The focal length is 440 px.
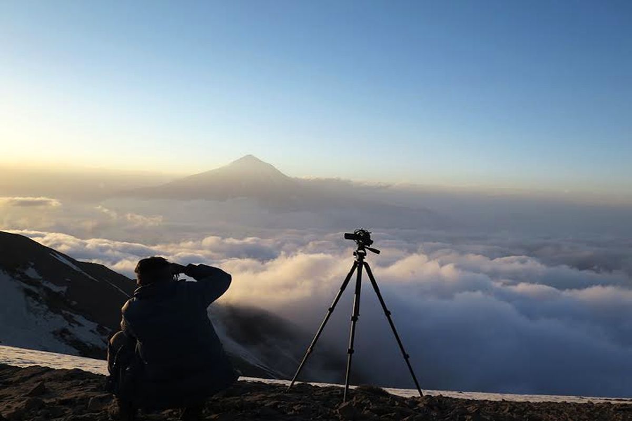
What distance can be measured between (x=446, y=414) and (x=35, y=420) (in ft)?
17.4

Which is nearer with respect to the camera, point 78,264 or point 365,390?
point 365,390

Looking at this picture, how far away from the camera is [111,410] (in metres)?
5.09

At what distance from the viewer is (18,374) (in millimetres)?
8312

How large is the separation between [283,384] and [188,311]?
4.74m

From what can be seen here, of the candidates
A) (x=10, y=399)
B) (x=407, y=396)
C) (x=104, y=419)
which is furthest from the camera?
(x=407, y=396)

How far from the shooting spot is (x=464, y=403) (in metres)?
7.31

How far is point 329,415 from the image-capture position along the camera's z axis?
18.6 feet

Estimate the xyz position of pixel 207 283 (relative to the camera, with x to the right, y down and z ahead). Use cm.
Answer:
(-111, 75, 454)

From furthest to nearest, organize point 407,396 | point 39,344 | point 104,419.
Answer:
point 39,344 > point 407,396 > point 104,419

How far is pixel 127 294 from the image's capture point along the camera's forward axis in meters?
63.2

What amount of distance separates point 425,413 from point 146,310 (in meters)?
3.90

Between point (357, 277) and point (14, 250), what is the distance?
5761 cm

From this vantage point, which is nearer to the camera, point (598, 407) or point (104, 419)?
point (104, 419)

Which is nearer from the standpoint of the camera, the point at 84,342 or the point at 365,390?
the point at 365,390

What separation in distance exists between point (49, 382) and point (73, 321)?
153 ft

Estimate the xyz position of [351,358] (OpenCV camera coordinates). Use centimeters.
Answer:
(55, 234, 699)

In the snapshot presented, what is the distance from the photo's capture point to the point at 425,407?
6352mm

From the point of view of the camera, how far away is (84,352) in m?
44.3

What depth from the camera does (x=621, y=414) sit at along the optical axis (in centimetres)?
688

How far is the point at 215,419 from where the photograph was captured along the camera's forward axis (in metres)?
5.09

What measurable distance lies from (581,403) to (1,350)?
15990mm

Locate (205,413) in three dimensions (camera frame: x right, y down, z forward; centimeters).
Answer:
(-133, 245, 532)
